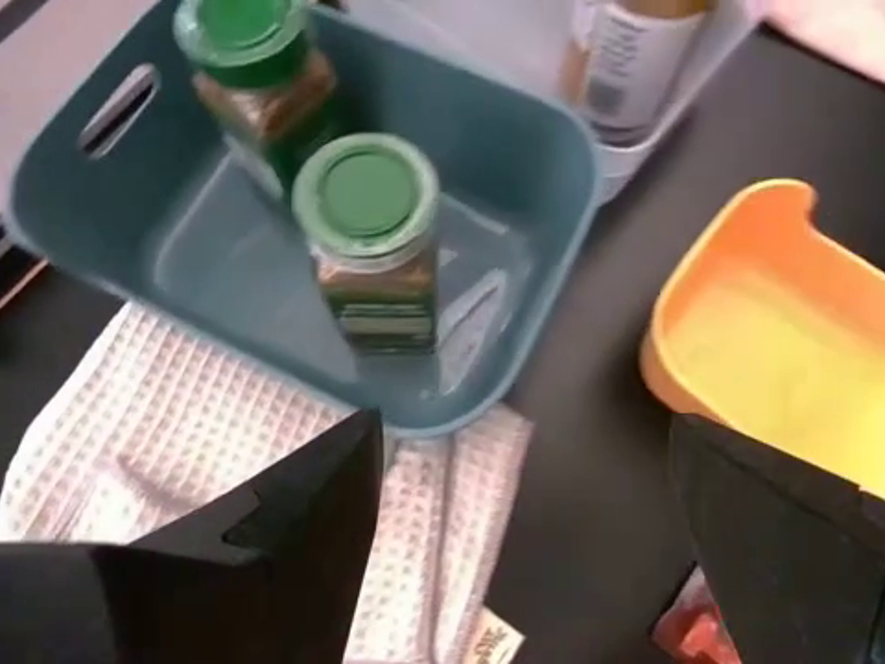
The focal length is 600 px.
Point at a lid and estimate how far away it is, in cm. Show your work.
Position in the image: (242, 39)
Edge pixels: (179, 44), (308, 44)
Size in pixels = 308 - 179 = 129 px
Actual size ≈ 4.4 cm
Depth = focal length · actual size / size in pixels = 600 · 4.4 / 129 = 20.5 cm
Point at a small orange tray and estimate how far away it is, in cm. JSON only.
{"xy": [799, 349], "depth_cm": 28.4}
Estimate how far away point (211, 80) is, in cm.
21.6
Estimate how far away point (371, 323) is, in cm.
24.2
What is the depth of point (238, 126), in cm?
23.7
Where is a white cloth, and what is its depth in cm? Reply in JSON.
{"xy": [165, 423], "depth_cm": 26.5}
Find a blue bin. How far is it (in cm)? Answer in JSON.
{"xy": [141, 211], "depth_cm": 28.3}
